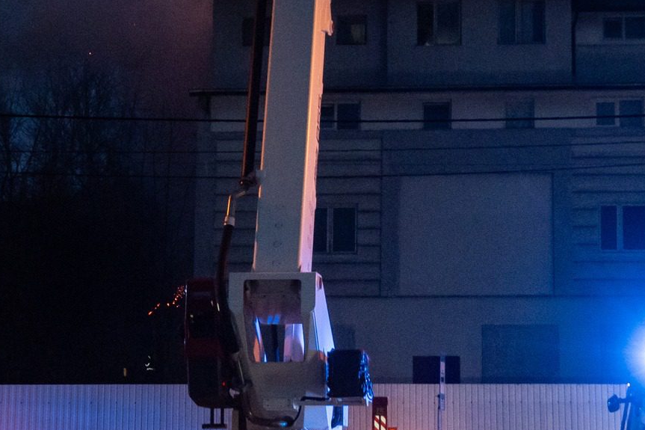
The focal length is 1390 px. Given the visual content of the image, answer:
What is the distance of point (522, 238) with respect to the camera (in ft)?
121

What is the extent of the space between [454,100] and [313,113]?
2419 centimetres

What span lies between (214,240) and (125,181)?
12714 millimetres

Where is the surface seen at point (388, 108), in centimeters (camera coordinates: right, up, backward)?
(181, 294, -3804)

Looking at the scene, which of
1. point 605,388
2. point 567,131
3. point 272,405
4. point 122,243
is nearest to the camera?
point 272,405

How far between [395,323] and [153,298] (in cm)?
1214

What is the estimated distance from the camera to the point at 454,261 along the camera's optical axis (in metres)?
37.1

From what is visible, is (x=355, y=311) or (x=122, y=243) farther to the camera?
(x=122, y=243)

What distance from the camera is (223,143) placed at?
38.3m

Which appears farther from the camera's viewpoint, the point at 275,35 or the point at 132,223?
the point at 132,223

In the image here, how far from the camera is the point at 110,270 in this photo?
152 feet

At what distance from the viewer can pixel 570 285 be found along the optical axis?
36640 mm

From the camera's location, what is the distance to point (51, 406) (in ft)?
91.4

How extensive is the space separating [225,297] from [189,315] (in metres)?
0.65

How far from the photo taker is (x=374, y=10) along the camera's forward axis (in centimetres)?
3951

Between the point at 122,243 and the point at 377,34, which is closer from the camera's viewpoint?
the point at 377,34

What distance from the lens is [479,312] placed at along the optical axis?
3675 centimetres

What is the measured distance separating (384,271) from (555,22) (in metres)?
8.36

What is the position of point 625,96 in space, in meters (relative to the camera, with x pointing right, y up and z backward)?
(8.22, 3.21, -37.01)

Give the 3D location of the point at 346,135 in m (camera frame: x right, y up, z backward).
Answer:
(0.66, 2.16, -37.76)

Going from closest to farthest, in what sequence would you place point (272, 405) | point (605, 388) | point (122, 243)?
point (272, 405)
point (605, 388)
point (122, 243)

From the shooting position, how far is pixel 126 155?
51542 mm

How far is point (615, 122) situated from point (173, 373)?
47.9ft
